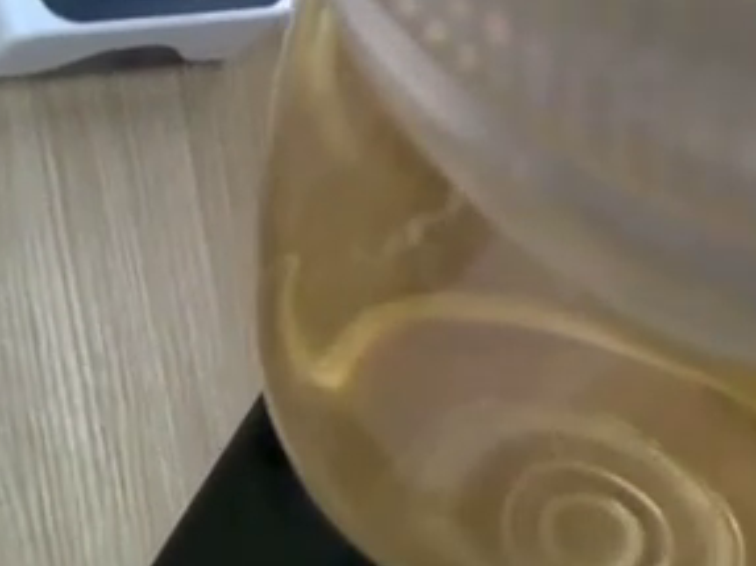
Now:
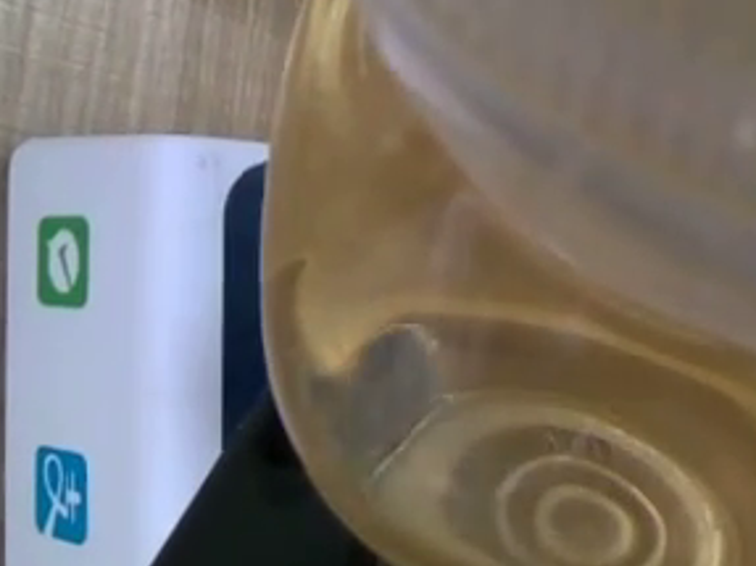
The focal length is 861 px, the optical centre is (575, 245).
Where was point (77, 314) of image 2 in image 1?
out of view
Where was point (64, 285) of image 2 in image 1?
out of view
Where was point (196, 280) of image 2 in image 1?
out of view
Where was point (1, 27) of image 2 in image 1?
out of view
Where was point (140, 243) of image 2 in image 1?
out of view
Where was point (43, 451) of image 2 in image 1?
out of view
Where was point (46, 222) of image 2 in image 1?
out of view
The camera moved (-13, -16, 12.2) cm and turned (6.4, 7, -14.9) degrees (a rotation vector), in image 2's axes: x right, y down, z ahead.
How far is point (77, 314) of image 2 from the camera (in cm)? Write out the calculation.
Same point in image 1: out of view, so can't triangulate
Depth by eye ≈ 15.9 cm
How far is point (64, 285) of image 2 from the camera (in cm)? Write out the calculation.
Same point in image 1: out of view, so can't triangulate
Depth by eye ≈ 16.1 cm
